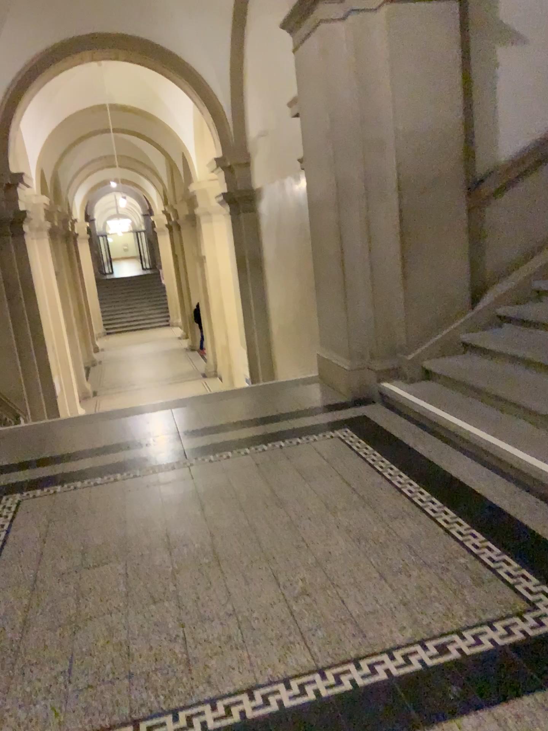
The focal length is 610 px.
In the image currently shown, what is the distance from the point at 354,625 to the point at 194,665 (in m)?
0.58

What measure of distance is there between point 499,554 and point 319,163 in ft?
10.8

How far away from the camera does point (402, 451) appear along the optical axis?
376cm

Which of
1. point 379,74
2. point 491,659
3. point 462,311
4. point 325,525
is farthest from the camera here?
point 462,311

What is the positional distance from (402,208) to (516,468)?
6.85 feet

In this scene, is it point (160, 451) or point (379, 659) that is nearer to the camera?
point (379, 659)

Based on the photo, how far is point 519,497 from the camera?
2916 mm

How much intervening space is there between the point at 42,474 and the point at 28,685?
2133 mm

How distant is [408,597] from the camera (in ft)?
7.56

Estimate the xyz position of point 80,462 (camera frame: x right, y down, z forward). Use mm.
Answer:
(-1331, 726, 4191)

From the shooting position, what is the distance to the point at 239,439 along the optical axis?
14.2ft

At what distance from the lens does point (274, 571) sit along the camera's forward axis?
101 inches

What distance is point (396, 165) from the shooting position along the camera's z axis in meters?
4.36

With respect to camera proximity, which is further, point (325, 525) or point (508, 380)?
point (508, 380)

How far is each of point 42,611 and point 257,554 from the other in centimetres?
91

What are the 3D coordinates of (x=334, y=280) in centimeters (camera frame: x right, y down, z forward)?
(49, -63, 489)

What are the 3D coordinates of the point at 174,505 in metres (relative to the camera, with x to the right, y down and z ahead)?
(-0.54, 0.81, 3.34)

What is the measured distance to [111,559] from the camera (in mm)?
2812

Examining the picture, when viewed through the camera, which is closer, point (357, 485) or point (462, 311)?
point (357, 485)

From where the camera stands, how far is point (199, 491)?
3502 mm

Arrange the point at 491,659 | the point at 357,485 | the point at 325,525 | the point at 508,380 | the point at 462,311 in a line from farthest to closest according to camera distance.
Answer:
the point at 462,311, the point at 508,380, the point at 357,485, the point at 325,525, the point at 491,659

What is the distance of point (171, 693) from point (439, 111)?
3.96 m

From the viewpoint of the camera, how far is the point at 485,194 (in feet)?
15.4
